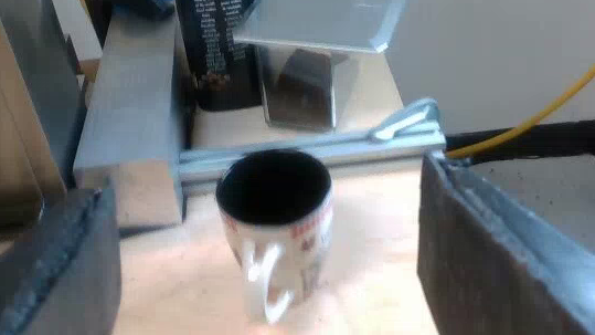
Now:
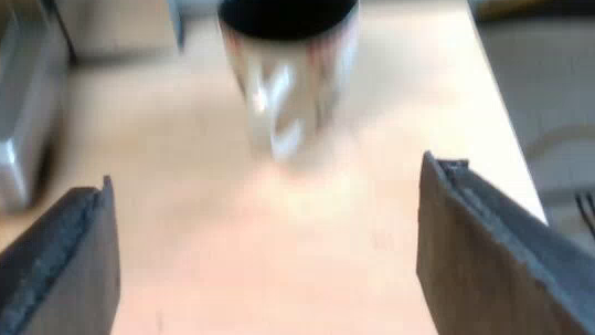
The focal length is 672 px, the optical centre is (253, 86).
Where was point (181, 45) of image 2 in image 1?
[184, 217]
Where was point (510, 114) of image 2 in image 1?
hidden
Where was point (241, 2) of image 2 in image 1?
[234, 185]
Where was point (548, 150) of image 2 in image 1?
hidden
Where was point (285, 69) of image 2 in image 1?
[274, 245]
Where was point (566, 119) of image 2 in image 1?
hidden
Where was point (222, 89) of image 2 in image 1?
[220, 254]
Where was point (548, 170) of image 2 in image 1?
hidden
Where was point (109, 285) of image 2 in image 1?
on the gripper
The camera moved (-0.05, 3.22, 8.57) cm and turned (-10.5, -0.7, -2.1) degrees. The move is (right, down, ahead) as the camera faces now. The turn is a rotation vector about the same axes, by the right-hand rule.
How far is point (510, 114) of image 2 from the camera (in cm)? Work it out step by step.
Match in image 1: hidden, so can't triangulate
Depth by eye: about 143.9 cm
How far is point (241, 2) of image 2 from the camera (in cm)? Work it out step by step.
Match in image 1: (234, 185)
Lens distortion: small
With the camera's turn undone = (234, 185) rotated by (10.5, 0.7, 2.1) degrees = (241, 61)
Disparity in y = 61 - 2 = 59 px
Pixels from centre = 61 - 86 = -25 px
Depth = (focal length * move down - pixels from centre * move ahead) / disparity = (672 * 3.22 - (-25) * 8.57) / 59 = (2163.84 - (-214.25)) / 59 = 2378.09 / 59 = 40.3 cm
